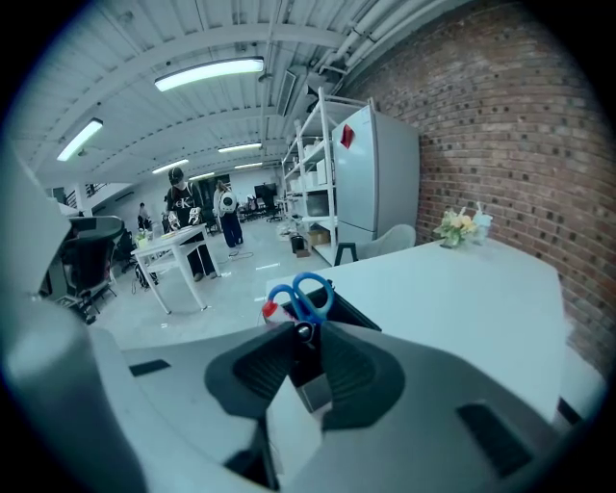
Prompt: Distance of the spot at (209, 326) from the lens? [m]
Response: 1.10

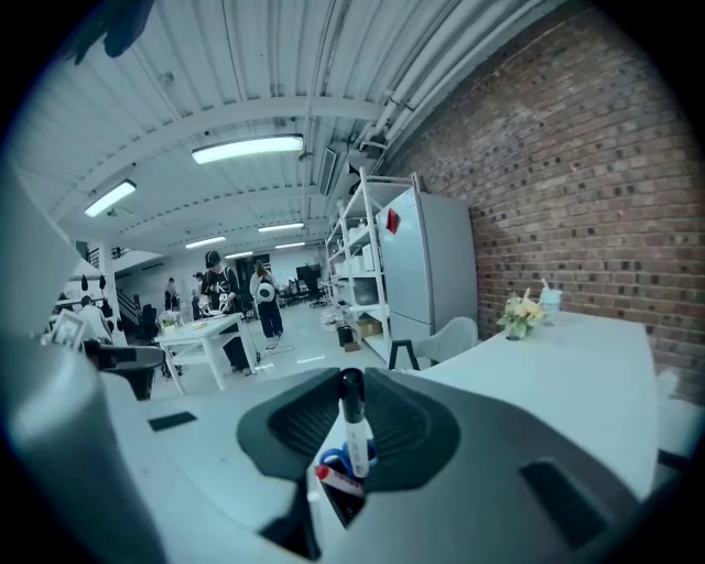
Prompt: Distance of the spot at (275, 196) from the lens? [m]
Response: 2.91

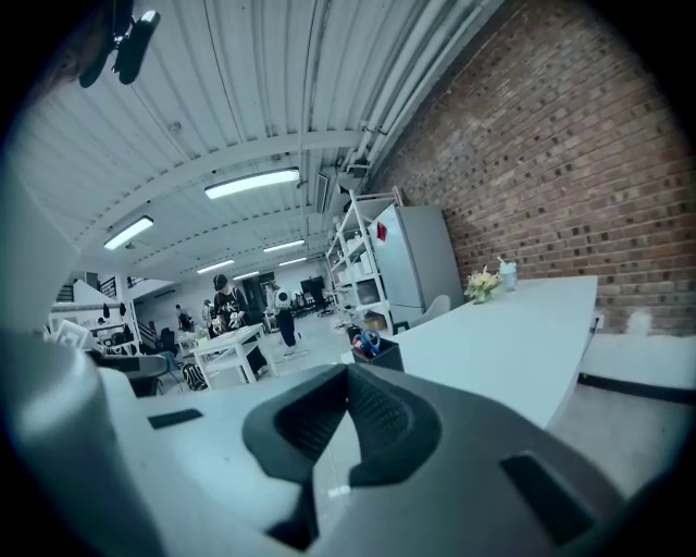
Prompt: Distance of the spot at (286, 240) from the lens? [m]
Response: 4.54

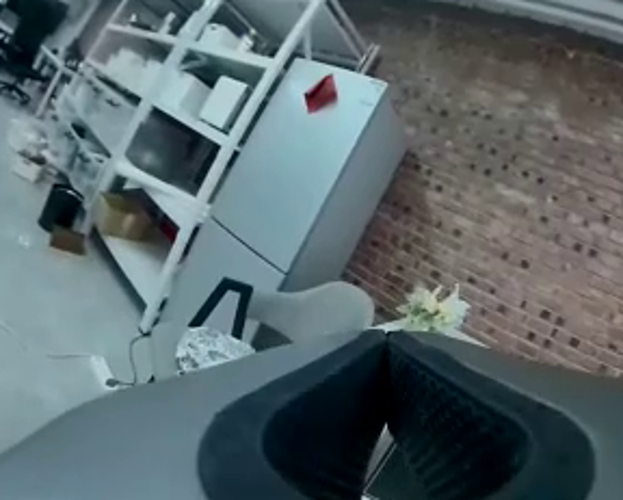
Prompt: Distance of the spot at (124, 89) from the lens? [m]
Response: 2.26

